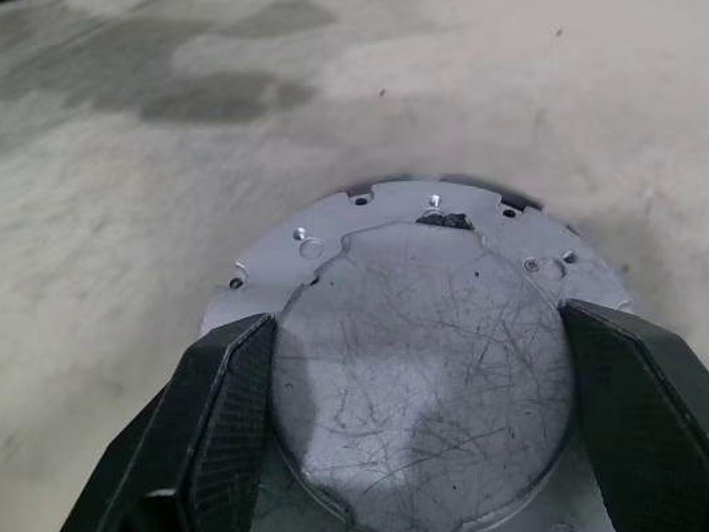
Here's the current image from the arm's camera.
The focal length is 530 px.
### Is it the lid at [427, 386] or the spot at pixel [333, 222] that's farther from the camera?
the spot at pixel [333, 222]

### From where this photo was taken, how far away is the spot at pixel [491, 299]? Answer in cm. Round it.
roughly 10 centimeters

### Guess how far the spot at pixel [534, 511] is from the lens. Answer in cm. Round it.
roughly 9 centimeters

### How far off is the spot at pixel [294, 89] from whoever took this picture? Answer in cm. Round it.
roughly 20 centimeters

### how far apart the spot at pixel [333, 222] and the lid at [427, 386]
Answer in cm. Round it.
roughly 5 centimeters

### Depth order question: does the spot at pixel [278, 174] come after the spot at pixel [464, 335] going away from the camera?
yes

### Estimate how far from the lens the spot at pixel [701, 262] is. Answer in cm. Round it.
roughly 13 centimeters

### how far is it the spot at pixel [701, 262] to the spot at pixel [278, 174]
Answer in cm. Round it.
roughly 13 centimeters

